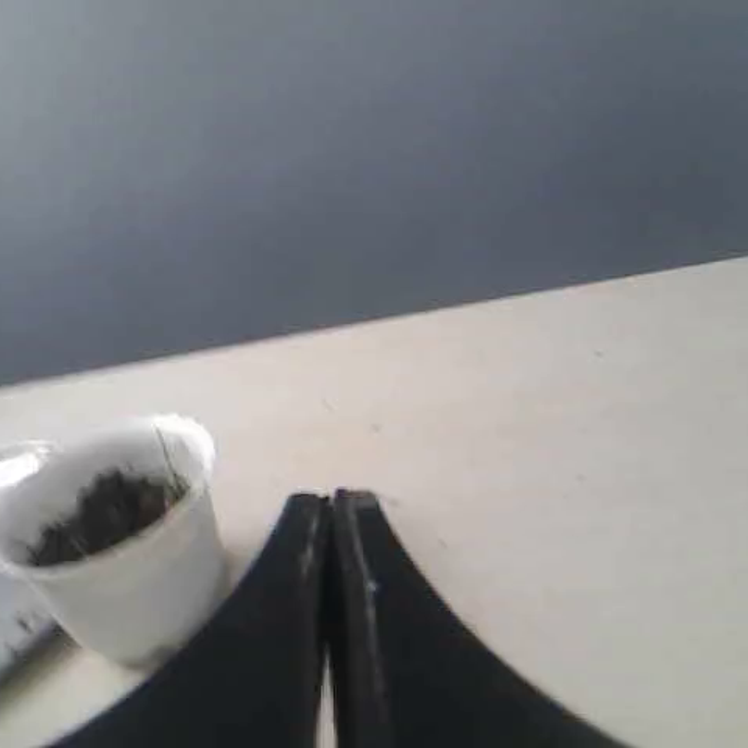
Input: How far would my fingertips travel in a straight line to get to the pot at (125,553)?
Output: Something like 261 millimeters.
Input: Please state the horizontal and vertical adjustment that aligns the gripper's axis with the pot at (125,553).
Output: Go 94 millimeters to the left and 142 millimeters down.
